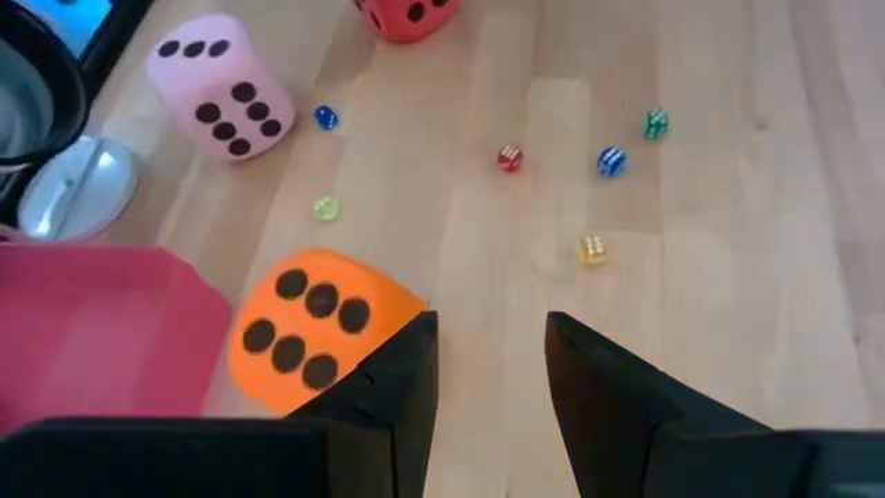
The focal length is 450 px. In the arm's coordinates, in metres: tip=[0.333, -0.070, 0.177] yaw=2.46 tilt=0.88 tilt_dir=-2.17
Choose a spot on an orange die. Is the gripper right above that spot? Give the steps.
Orange die: at (327, 309)
Going straight down, the gripper lands at: (493, 436)
Error right in the image ≈ -0.077 m
Error up in the image ≈ 0.047 m
Image right, in the arm's axes = (cos(yaw), sin(yaw)) = (cos(2.46), sin(2.46)) = (-0.777, 0.630)
Image up, in the arm's axes = (-sin(yaw), cos(yaw)) = (-0.630, -0.777)
Move = error right × image right + error up × image up = -0.077 × (-0.777, 0.630) + 0.047 × (-0.630, -0.777) = (0.030, -0.085) m
Target = tip + move = (0.333, -0.070) + (0.030, -0.085) = (0.363, -0.155) m
Length of the move = √(0.030² + (-0.085)²) = 0.090 m
Lined up (within 0.02 m)? 0.090 ≥ 0.02, so no
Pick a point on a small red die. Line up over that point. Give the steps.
Small red die: at (512, 154)
Going straight down, the gripper lands at: (493, 436)
Error right in the image ≈ 0.024 m
Error up in the image ≈ 0.186 m
Image right, in the arm's axes = (cos(yaw), sin(yaw)) = (cos(2.46), sin(2.46)) = (-0.777, 0.630)
Image up, in the arm's axes = (-sin(yaw), cos(yaw)) = (-0.630, -0.777)
Move = error right × image right + error up × image up = 0.024 × (-0.777, 0.630) + 0.186 × (-0.630, -0.777) = (-0.136, -0.129) m
Target = tip + move = (0.333, -0.070) + (-0.136, -0.129) = (0.197, -0.199) m
Length of the move = √((-0.136)² + (-0.129)²) = 0.187 m
Lined up before moving (within 0.02 m)? 0.187 ≥ 0.02, so no
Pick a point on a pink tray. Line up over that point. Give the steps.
Pink tray: at (115, 318)
Going straight down, the gripper lands at: (493, 436)
Error right in the image ≈ -0.271 m
Error up in the image ≈ 0.084 m
Image right, in the arm's axes = (cos(yaw), sin(yaw)) = (cos(2.46), sin(2.46)) = (-0.777, 0.630)
Image up, in the arm's axes = (-sin(yaw), cos(yaw)) = (-0.630, -0.777)
Move = error right × image right + error up × image up = -0.271 × (-0.777, 0.630) + 0.084 × (-0.630, -0.777) = (0.158, -0.236) m
Target = tip + move = (0.333, -0.070) + (0.158, -0.236) = (0.491, -0.306) m
Length of the move = √(0.158² + (-0.236)²) = 0.284 m
Lined up before moving (within 0.02 m)? 0.284 ≥ 0.02, so no
